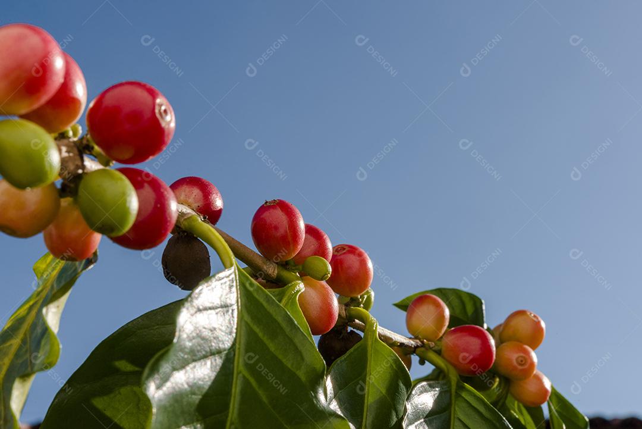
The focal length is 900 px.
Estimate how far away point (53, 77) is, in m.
0.15
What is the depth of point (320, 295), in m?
0.20
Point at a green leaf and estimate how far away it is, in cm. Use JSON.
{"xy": [456, 306], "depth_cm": 29.1}
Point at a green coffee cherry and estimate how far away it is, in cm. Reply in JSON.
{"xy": [107, 202], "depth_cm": 14.7}
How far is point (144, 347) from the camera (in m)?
0.18
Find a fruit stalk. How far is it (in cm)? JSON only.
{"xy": [238, 249], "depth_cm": 18.8}
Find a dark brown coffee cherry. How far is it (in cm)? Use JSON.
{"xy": [185, 260], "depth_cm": 18.6}
